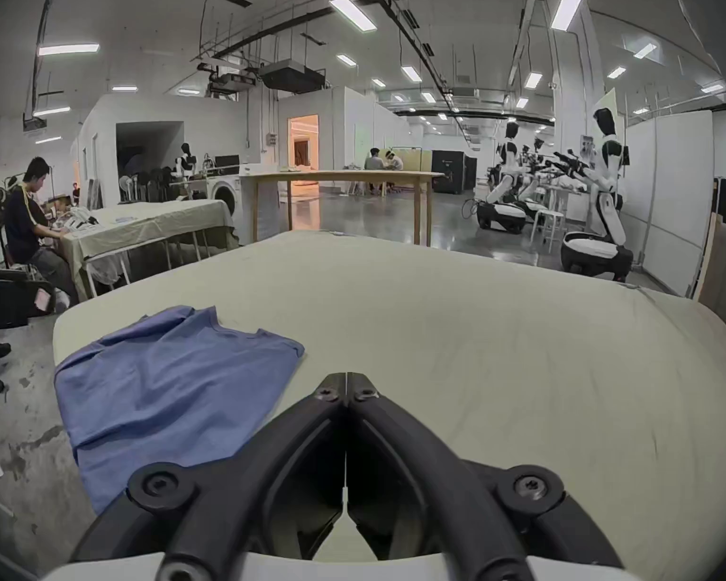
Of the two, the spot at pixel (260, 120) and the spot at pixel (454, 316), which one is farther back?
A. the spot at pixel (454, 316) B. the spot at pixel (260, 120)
B
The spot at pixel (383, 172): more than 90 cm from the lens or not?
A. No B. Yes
B
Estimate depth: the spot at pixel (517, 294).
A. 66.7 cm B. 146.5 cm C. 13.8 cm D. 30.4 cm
A
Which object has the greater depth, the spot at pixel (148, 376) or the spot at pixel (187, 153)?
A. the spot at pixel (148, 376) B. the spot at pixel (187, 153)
B
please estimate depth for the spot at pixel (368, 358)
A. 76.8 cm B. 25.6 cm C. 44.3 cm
C
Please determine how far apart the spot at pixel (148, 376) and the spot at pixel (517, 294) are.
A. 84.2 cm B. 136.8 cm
A
